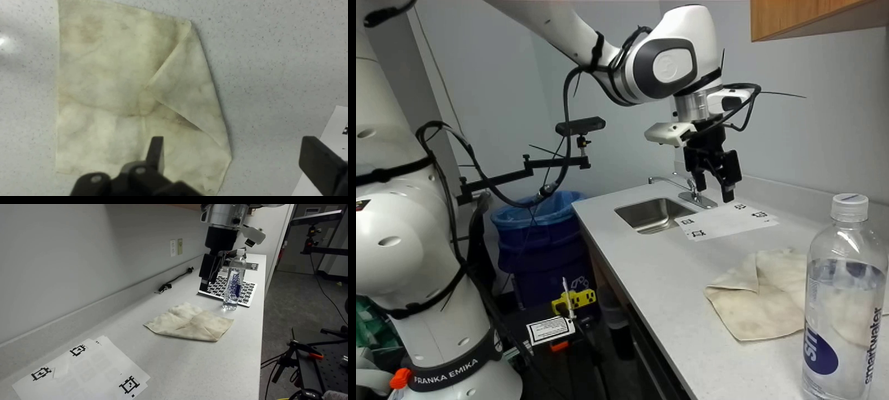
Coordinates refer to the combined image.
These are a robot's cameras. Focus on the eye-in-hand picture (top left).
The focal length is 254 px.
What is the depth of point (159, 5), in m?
0.321
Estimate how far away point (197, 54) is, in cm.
34.1
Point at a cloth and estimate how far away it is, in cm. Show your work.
Position in the image: (107, 73)
Opposite edges: (57, 82), (221, 108)
Size in pixels = √((221 - 57)² + (108 - 82)²) = 166 px
Physical size ≈ 23.9 cm
Distance = focal length · physical size / size in pixels = 254 · 23.9 / 166 = 36.6 cm
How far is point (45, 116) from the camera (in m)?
0.386
